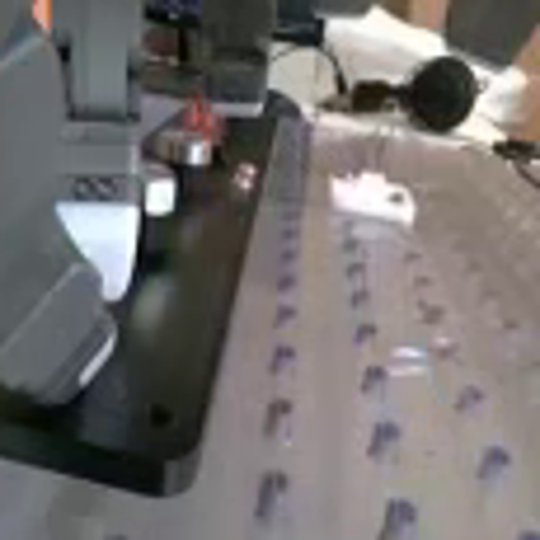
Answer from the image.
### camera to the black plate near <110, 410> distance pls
Judging by eye, the black plate near <110, 410> is 0.127 metres from the camera.

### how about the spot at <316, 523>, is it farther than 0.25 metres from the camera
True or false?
false

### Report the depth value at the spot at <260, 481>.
Seen from the camera, the spot at <260, 481> lies at a depth of 0.130 metres.

